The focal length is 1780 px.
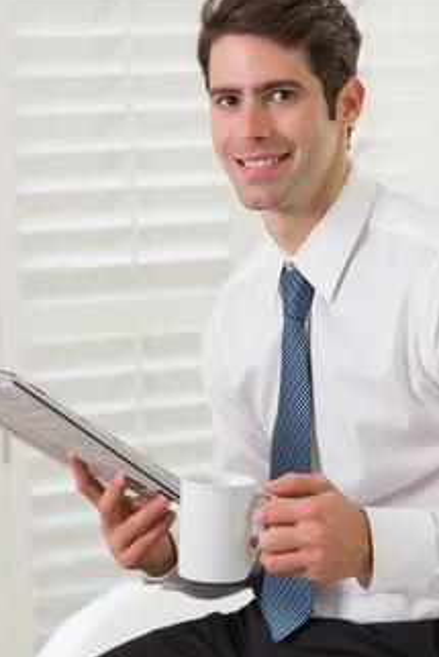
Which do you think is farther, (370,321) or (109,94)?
(109,94)

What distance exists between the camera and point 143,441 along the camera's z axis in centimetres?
331

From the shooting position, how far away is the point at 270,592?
1.95 meters

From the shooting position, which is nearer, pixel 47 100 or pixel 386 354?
pixel 386 354

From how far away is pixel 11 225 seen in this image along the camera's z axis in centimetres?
318

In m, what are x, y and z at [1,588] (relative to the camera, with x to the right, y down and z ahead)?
(-0.40, 0.47, 3.22)

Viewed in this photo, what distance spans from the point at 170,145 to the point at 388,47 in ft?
1.59

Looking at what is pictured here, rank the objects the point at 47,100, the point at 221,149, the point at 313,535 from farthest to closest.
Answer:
the point at 47,100
the point at 221,149
the point at 313,535

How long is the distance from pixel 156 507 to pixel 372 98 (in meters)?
1.72

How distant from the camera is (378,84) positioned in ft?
11.3

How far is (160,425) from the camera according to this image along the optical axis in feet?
10.9

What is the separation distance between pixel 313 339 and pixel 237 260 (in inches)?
54.6

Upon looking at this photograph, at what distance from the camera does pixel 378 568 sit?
5.56ft

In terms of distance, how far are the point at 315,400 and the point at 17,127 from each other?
1371 millimetres

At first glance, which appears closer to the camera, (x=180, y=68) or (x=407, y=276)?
(x=407, y=276)

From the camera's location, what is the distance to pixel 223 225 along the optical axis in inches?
132

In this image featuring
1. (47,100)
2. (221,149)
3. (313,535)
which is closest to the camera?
(313,535)

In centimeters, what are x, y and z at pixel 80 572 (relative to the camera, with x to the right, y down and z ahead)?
(-26, 45, 326)

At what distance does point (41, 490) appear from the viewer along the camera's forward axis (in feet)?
10.6

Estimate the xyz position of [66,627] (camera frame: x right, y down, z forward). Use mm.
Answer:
(-199, 389, 2309)

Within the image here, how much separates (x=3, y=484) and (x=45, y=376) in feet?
0.69

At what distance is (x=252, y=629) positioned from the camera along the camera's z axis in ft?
6.49

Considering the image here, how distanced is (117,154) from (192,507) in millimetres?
1656
